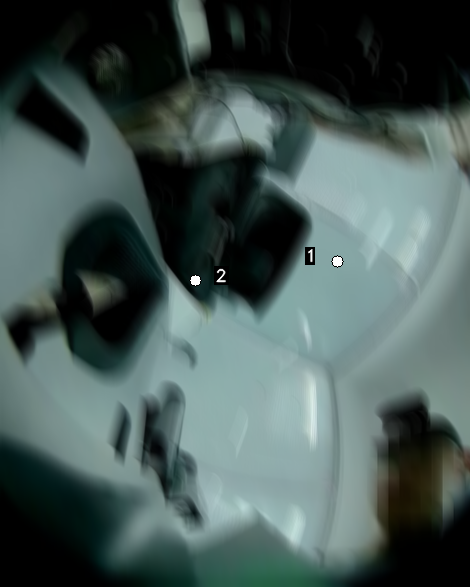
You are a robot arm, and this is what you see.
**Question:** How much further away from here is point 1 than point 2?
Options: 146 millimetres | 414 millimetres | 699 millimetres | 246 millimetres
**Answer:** 414 millimetres

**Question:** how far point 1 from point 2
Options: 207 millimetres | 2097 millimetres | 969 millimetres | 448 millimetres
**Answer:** 969 millimetres

